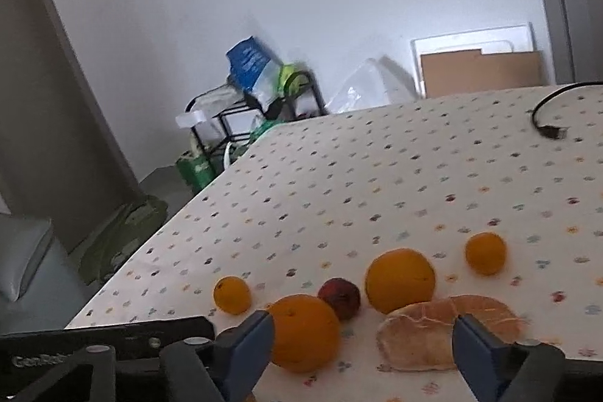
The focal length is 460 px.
**Wedging a spacer between the yellowish fruit at <401, 278> and the small orange at <306, 324>, should it be placed just left or right of the yellowish fruit at <401, 278> in the image?
(a) right (b) left**
(b) left

**Which half of the photo could you skip when looking for the yellowish fruit at <401, 278>, left or right?
(a) left (b) right**
(a) left

